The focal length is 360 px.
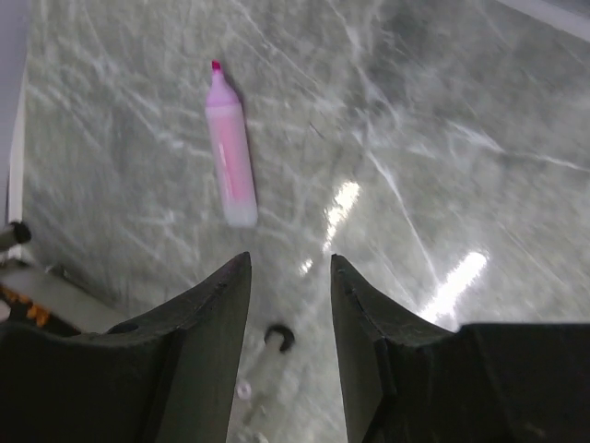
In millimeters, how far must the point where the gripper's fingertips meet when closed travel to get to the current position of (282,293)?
127

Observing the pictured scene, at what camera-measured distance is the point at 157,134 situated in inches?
9.91

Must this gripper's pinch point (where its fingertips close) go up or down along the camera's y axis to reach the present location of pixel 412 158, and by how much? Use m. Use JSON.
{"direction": "up", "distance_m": 0.053}

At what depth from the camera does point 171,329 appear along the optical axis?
0.075 m

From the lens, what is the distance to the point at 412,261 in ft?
0.755

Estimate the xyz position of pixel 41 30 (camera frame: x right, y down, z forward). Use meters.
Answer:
(-0.181, -0.131, 0.249)

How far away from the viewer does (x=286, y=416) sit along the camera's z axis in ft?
1.048

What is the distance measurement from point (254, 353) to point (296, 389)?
46mm

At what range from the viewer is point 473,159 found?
19.8 cm

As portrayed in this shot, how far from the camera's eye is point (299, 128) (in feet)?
0.723

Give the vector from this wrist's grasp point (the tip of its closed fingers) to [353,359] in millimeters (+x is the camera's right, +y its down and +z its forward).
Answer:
(18, 15, -63)

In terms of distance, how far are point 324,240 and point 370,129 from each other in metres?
0.078

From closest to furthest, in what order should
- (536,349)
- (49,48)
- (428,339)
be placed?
(536,349) < (428,339) < (49,48)

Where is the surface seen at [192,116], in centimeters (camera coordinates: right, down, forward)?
(-7.2, -6.8, 23.9)

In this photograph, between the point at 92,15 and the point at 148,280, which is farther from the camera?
the point at 148,280

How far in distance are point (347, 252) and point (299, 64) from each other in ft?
0.395

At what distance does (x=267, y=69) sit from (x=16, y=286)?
260 millimetres

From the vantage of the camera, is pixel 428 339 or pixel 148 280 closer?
pixel 428 339

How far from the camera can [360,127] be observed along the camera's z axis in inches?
8.24

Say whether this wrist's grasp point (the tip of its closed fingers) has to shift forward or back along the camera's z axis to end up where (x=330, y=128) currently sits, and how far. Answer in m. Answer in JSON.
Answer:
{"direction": "forward", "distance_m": 0.065}

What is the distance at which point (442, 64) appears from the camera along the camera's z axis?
0.608 feet

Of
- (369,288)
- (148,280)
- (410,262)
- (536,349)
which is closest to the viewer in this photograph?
(536,349)

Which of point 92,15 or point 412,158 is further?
point 92,15

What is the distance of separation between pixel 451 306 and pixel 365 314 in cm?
17.1

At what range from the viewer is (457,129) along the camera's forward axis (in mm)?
195

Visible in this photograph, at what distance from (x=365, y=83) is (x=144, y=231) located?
7.96 inches

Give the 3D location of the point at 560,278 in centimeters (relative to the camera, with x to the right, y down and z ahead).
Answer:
(14.9, 3.4, 20.7)
